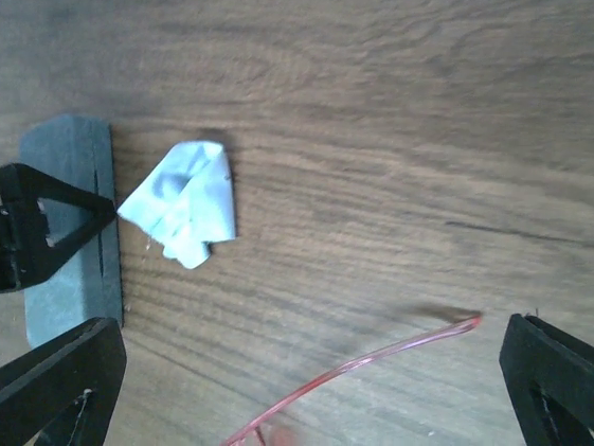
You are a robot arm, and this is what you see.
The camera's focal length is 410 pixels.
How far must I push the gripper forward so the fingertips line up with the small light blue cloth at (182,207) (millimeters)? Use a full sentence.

The gripper's remaining advance to be level with the small light blue cloth is 149 millimetres.

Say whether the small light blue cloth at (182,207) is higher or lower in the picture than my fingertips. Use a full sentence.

In the picture, the small light blue cloth at (182,207) appears higher than the fingertips.

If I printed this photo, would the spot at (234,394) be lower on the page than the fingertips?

Yes.

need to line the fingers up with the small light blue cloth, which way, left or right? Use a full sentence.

To line up with the small light blue cloth, the gripper must shift left.

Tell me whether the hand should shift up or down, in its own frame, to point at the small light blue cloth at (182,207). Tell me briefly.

Shift down.

